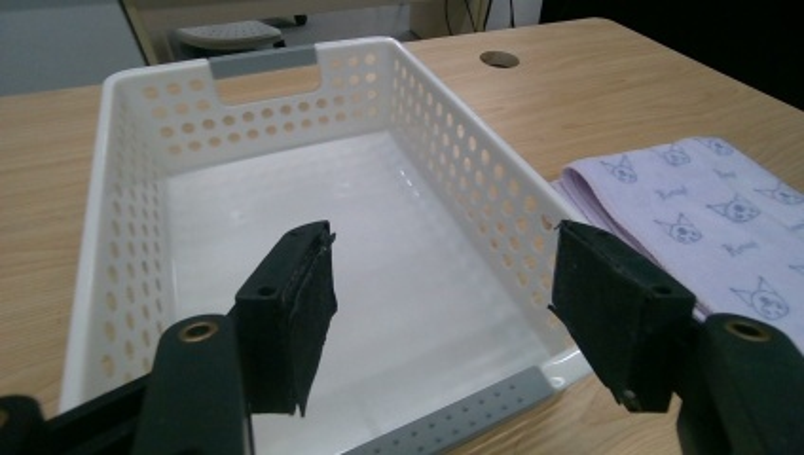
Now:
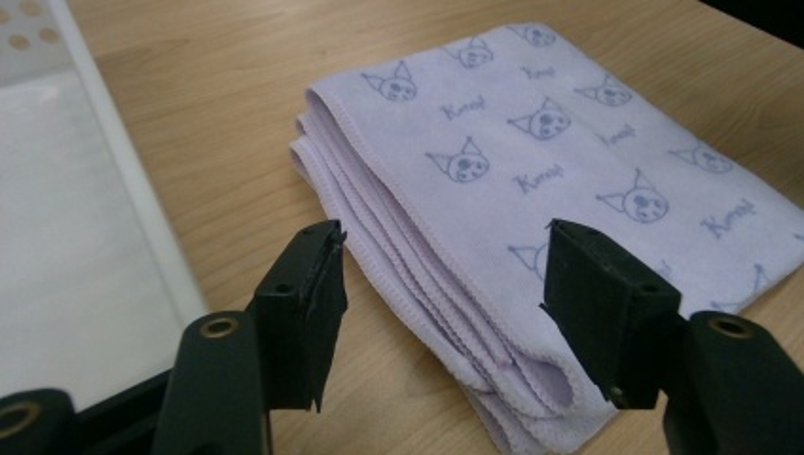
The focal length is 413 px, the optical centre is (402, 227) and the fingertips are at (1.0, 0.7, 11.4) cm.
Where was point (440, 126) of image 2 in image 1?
[658, 203]
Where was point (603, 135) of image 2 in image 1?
[785, 224]
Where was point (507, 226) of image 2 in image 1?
[725, 275]
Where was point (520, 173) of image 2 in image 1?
[726, 242]
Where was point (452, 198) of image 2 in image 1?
[679, 252]
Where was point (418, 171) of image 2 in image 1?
[652, 231]
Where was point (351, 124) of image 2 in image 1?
[603, 194]
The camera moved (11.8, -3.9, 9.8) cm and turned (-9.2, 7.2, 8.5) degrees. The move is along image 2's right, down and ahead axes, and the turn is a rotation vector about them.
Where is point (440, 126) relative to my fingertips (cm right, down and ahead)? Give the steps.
In image 1: (658, 203)
Lens distortion: small
Without the rotation = (658, 203) rotated by (9.2, -7.2, -8.5) degrees = (586, 106)
Shift in x = 586 - 440 = 146 px
Pixels from centre = 586 - 402 = 184 px
Depth = (focal length × move right - pixels from centre × move ahead) / shift = (413 × 11.8 - 184 × 9.8) / 146 = (4873.4 - 1803.2) / 146 = 3070.2 / 146 = 21.0 cm
Right of the camera = (x - centre x) × depth / focal length = (440 - 402) × 21.0 / 413 = 1.9 cm
Down from the camera = (y - centre y) × depth / focal length = (126 - 227) × 21.0 / 413 = -5.1 cm
From the fingertips = (right, down, depth) - fingertips = (1.9, -5.1, 21.0) - (1.0, 0.7, 11.4) = (0.9, -5.8, 9.6) cm
Is that point where the fingertips would close? no
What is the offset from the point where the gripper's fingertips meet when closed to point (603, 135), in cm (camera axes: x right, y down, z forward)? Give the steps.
In image 1: (785, 224)
Lens distortion: small
Without the rotation = (785, 224) rotated by (9.2, -7.2, -8.5) degrees = (697, 112)
Shift in x = 697 - 603 = 94 px
Pixels from centre = 697 - 402 = 295 px
Depth = (focal length × move right - pixels from centre × move ahead) / shift = (413 × 11.8 - 295 × 9.8) / 94 = (4873.4 - 2891) / 94 = 1982.4 / 94 = 21.1 cm
Right of the camera ≈ 10.4 cm
Down from the camera ≈ -4.8 cm
From the fingertips = (right, down, depth) - fingertips = (10.4, -4.8, 21.1) - (1.0, 0.7, 11.4) = (9.4, -5.5, 9.7) cm
Is that point where the fingertips would close? no
